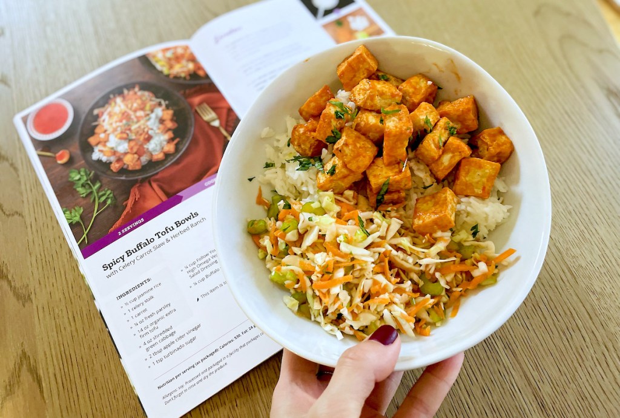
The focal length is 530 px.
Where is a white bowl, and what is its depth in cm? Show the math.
Pixel: (504, 237)
Edges: (214, 222), (548, 185)
Size in the image = sqrt((548 - 214)^2 + (222 - 185)^2) = 336 px
Real size: about 18.9 cm
Depth = focal length * real size / size in the image = 530 * 18.9 / 336 = 29.8 cm
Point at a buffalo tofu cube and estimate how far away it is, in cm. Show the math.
Pixel: (396, 133)
Edges: (394, 163), (397, 104)
Size in the image = sqrt((397 - 394)^2 + (163 - 104)^2) = 59 px
Real size: about 3.3 cm
Depth = focal length * real size / size in the image = 530 * 3.3 / 59 = 29.6 cm
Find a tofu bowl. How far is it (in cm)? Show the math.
Pixel: (379, 205)
Edges: (215, 247), (543, 158)
Size in the image = sqrt((543 - 215)^2 + (247 - 158)^2) = 340 px
Real size: about 19.4 cm
Depth = focal length * real size / size in the image = 530 * 19.4 / 340 = 30.2 cm
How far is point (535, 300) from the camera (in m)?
0.32
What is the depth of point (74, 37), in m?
0.45
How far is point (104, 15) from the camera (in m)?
0.46
